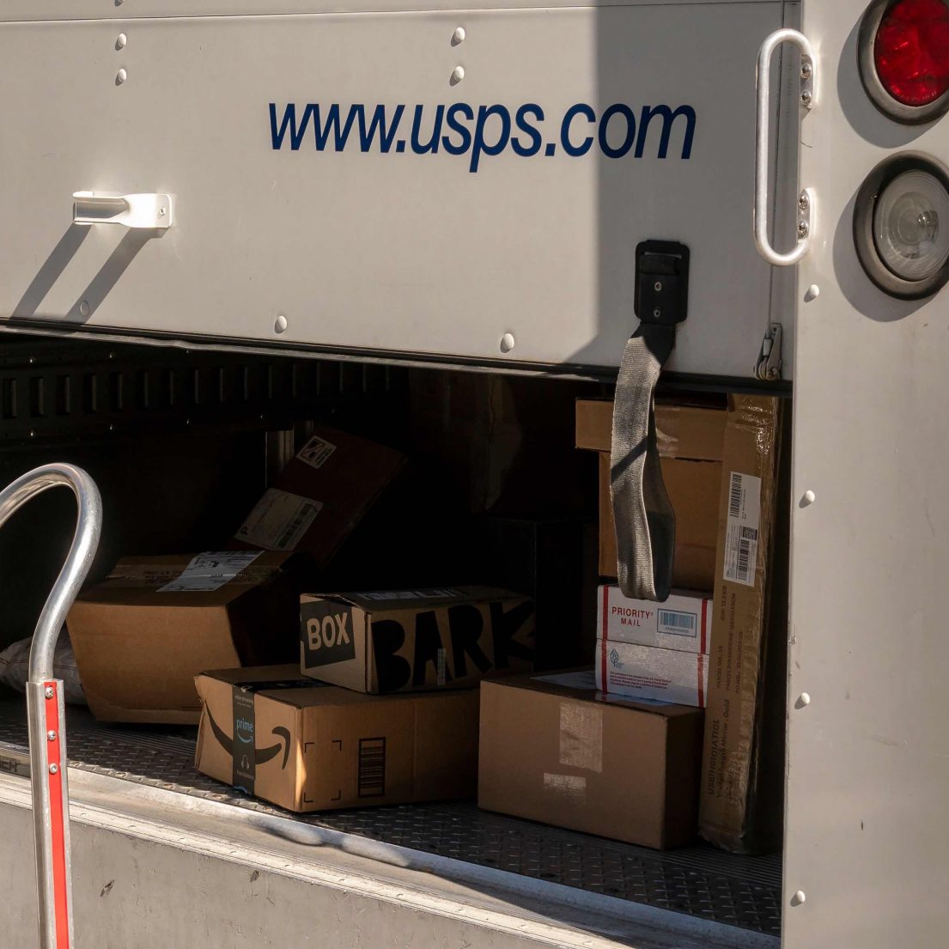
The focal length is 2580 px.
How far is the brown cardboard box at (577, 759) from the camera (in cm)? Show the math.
Edge pixels: (479, 726), (699, 778)
Real size ~ 36.7 cm
Apparent size = sqrt((699 - 479)**2 + (778 - 726)**2) = 226 px
Distance = focal length * real size / apparent size = 2580 * 36.7 / 226 = 419.0 cm
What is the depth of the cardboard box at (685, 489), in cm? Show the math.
Edge pixels: (672, 403), (673, 587)
Real size ~ 28.8 cm
Apparent size = sqrt((673 - 672)**2 + (587 - 403)**2) = 184 px
Distance = focal length * real size / apparent size = 2580 * 28.8 / 184 = 403.8 cm
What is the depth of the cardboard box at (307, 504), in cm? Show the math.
Edge pixels: (231, 546), (403, 456)
Real size ~ 40.8 cm
Apparent size = sqrt((403 - 231)**2 + (546 - 456)**2) = 194 px
Distance = focal length * real size / apparent size = 2580 * 40.8 / 194 = 542.6 cm
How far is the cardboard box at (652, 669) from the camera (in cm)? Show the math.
Edge pixels: (597, 664), (706, 681)
Real size ~ 17.8 cm
Apparent size = sqrt((706 - 597)**2 + (681 - 664)**2) = 110 px
Distance = focal length * real size / apparent size = 2580 * 17.8 / 110 = 417.5 cm
